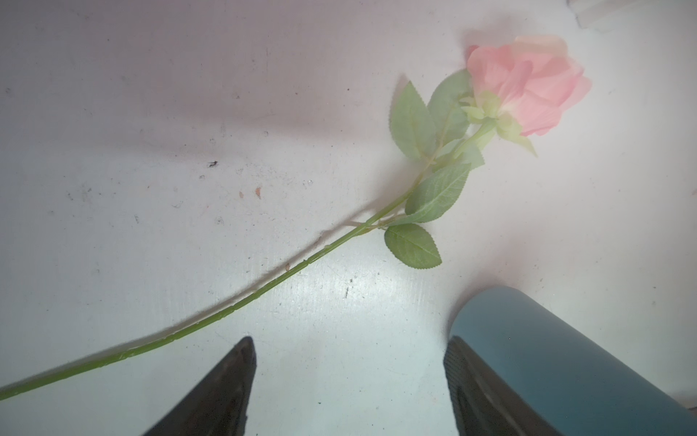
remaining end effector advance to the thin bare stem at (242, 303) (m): 0.084
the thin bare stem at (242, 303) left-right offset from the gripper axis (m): left: 0.088
